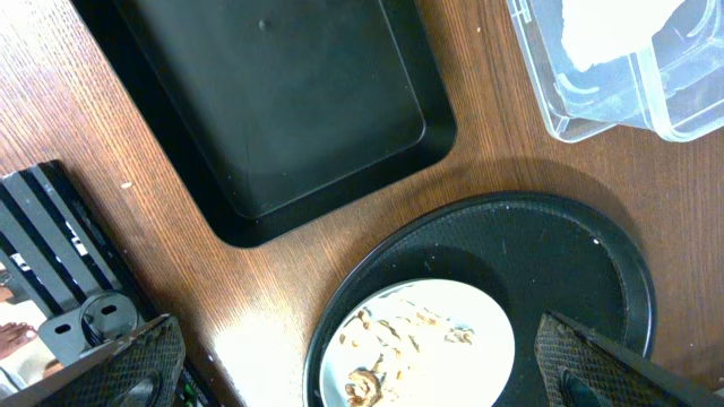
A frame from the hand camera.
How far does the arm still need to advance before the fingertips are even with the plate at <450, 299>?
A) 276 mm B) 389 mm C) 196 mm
C
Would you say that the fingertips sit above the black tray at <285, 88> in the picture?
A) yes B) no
B
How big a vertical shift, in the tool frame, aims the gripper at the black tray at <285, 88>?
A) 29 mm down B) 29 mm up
B
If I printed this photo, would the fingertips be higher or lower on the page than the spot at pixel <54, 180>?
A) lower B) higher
A
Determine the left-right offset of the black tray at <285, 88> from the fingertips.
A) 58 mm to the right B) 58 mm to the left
B
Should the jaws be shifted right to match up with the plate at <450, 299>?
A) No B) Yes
B
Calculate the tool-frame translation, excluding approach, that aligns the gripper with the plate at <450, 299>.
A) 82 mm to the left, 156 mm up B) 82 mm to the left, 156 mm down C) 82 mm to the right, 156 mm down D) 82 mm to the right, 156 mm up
C
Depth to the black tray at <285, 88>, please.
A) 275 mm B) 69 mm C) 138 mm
A
